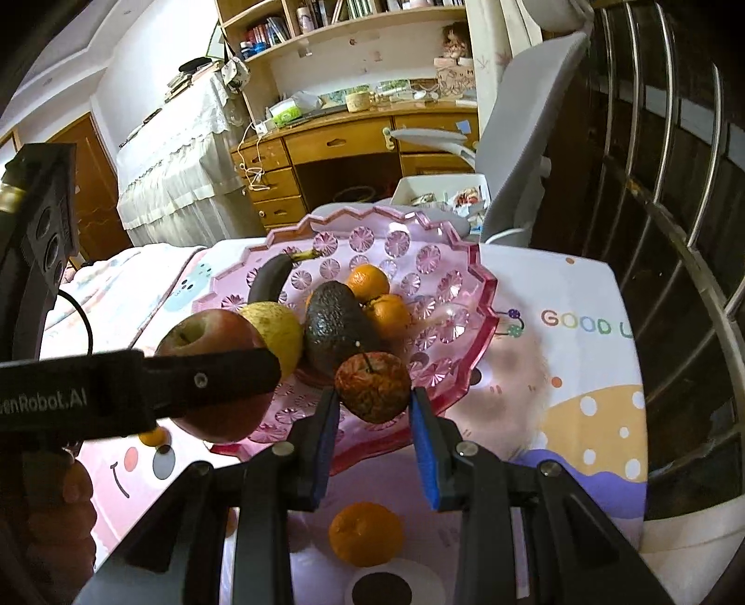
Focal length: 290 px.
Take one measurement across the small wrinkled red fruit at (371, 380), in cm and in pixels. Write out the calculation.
Actual size ~ 3.1 cm
Edge pixels: (360, 352), (388, 421)
Size in pixels = sqrt((388 - 360)**2 + (421 - 352)**2) = 74 px
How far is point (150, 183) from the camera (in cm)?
123.4
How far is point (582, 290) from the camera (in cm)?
24.9
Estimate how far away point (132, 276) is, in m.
0.80
